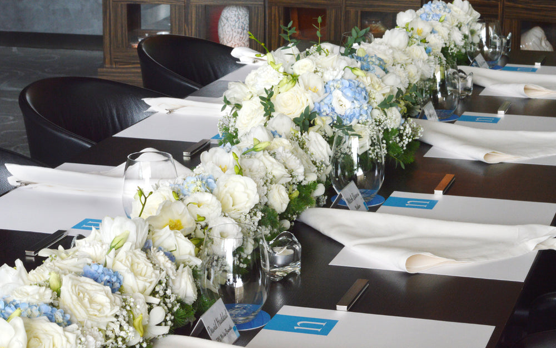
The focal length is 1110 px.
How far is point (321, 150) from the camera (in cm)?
190.4
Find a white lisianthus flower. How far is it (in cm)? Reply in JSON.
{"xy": [88, 302], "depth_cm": 125.6}
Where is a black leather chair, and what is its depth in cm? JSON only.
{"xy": [77, 114], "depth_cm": 299.7}
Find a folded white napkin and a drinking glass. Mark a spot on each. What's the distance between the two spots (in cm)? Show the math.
Folded white napkin: at (75, 178), depth ≈ 203.8 cm
Drinking glass: at (236, 269), depth ≈ 138.5 cm
Offset in the image plane ≈ 33.9 cm
Depth offset = 203.8 - 138.5 = 65.3 cm
Distance = sqrt(offset in the image plane^2 + depth offset^2) = sqrt(33.9^2 + 65.3^2) = 73.6 cm
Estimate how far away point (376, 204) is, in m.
1.966
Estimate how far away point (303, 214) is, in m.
1.844
